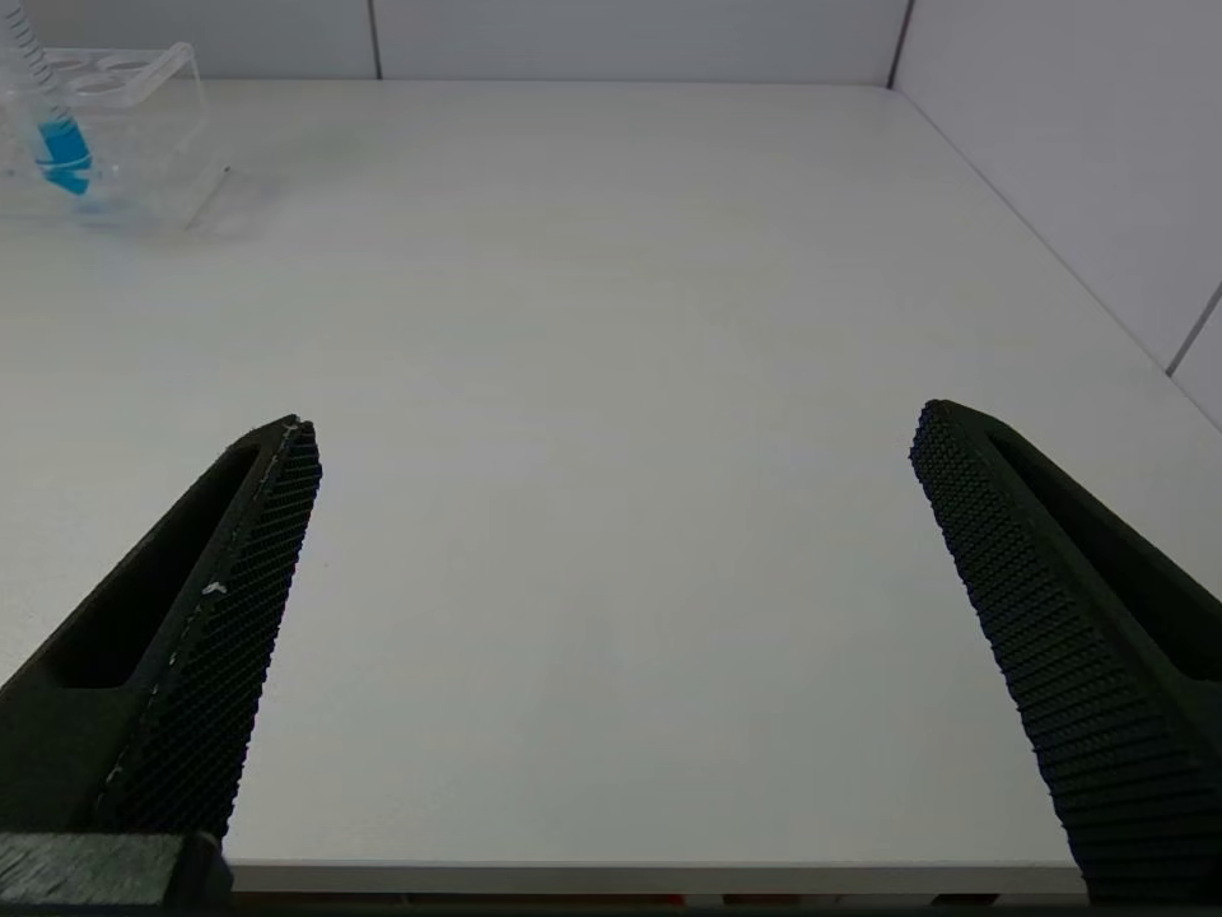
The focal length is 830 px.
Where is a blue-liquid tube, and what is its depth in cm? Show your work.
Location: (22, 59)
Opposite edges: (2, 104), (57, 74)
Size in pixels = √((57 − 2)² + (104 − 74)²) = 63 px
Real size ≈ 3.3 cm
Distance from the camera = focal length × real size / size in pixels = 830 × 3.3 / 63 = 43.5 cm
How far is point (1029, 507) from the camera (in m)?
0.094
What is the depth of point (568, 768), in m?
0.242
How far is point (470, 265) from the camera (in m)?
0.461
